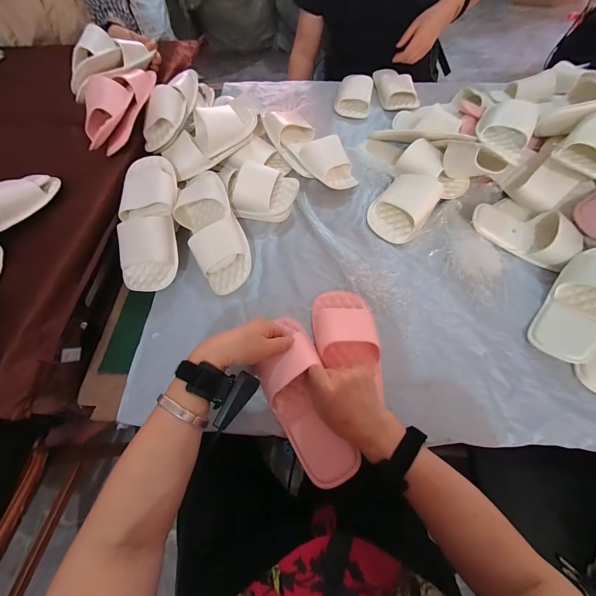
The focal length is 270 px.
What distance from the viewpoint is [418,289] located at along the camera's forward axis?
0.474m

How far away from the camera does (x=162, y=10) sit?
6.199 ft

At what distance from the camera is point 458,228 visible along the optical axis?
511mm

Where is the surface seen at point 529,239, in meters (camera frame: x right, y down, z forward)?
(0.441, -0.111, 0.517)

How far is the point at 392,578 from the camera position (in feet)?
0.877

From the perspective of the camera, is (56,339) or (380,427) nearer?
(380,427)

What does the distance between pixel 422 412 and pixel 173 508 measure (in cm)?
33.7

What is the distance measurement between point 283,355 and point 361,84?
773 mm

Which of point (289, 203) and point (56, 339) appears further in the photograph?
point (289, 203)

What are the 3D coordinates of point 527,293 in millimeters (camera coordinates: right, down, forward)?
(400, -8, 473)

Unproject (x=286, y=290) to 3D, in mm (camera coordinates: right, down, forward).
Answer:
(-21, -14, 492)

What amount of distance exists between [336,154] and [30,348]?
62.8 centimetres

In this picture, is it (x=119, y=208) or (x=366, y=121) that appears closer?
(x=119, y=208)

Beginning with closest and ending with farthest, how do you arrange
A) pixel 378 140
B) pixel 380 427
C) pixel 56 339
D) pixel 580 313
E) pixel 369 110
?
pixel 380 427, pixel 56 339, pixel 580 313, pixel 378 140, pixel 369 110

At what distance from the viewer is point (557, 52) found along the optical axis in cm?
109.8

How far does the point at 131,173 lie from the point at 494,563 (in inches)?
29.32

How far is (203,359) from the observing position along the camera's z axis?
1.039 feet

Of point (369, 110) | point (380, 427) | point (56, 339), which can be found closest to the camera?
point (380, 427)

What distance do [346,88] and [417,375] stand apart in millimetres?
761

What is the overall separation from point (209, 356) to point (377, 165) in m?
0.547

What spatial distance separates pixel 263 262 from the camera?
52.3 cm

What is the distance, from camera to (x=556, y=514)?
51.6 centimetres

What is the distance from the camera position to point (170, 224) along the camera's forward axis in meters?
0.482
